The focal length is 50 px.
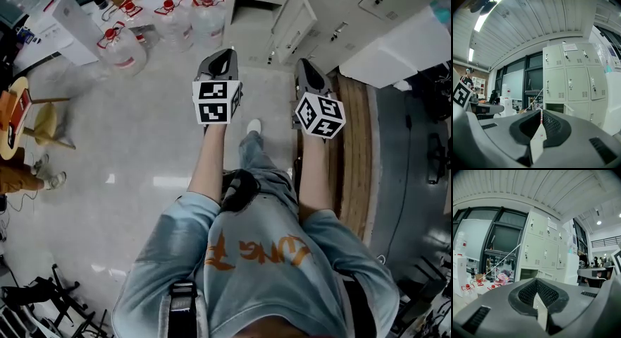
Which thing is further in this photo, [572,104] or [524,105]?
[524,105]

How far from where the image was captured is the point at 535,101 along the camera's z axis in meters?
1.69

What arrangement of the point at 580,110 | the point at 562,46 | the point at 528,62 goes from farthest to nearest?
1. the point at 528,62
2. the point at 562,46
3. the point at 580,110

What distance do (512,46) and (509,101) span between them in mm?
2144

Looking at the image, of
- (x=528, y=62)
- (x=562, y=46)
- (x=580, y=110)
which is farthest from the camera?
(x=528, y=62)

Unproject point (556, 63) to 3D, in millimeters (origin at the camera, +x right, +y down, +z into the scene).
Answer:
(271, -287, 637)

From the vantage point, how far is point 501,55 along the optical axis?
2.19 meters

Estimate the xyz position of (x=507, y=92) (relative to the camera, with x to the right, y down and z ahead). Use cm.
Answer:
(-91.3, 25.9, 138.6)

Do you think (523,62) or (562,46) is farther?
(523,62)

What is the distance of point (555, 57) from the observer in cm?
66.0

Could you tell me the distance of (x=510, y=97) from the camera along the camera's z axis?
1488mm

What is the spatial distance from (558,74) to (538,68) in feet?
3.64

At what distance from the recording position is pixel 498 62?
7.934ft

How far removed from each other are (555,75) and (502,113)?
1.81 meters

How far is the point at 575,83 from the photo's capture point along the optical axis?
0.49 meters

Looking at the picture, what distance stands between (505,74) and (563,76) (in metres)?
2.87

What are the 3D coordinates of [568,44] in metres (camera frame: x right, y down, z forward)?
(0.495, -0.646, 0.590)

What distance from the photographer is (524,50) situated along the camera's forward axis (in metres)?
1.70

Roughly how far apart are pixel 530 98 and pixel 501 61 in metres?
2.48

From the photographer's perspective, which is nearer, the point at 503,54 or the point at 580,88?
the point at 580,88

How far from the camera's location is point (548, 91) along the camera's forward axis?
0.63 m

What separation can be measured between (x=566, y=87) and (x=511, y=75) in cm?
232.4

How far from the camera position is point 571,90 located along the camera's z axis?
505 mm
